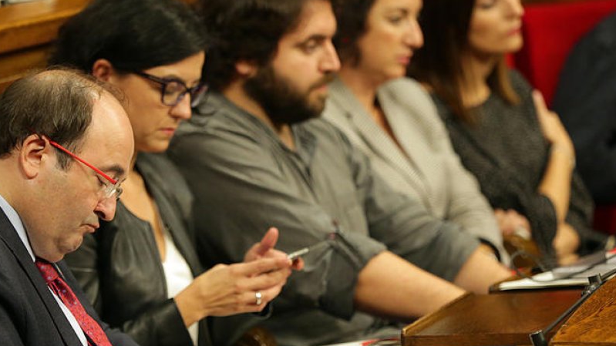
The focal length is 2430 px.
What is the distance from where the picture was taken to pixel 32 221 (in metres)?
3.46

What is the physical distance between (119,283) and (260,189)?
720mm

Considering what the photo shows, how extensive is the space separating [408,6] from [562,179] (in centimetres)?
84

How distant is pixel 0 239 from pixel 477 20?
3.98 metres

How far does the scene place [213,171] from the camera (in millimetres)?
5281

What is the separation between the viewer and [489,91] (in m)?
7.39

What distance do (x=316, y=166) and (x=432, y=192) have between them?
2.68ft

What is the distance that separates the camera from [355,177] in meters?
6.08

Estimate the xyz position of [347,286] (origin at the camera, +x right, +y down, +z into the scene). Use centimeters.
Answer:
(9, 25, 532)

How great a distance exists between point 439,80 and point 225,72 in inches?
65.9

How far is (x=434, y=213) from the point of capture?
6.56 metres

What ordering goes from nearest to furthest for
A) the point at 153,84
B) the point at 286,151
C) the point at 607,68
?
the point at 153,84
the point at 286,151
the point at 607,68

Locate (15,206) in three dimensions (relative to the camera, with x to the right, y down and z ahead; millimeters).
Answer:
(-415, 48, 3444)

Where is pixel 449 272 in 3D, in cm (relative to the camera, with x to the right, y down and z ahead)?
(35, 24, 596)

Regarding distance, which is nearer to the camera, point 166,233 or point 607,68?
point 166,233

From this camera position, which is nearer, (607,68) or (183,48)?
(183,48)

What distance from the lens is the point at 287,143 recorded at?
5.76 metres

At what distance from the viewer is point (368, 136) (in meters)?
6.51

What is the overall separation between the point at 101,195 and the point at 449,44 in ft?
12.5

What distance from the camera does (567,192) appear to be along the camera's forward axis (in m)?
7.15

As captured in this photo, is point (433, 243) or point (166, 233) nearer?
point (166, 233)

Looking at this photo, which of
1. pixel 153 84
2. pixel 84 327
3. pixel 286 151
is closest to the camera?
pixel 84 327

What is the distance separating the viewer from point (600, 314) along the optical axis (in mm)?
4024
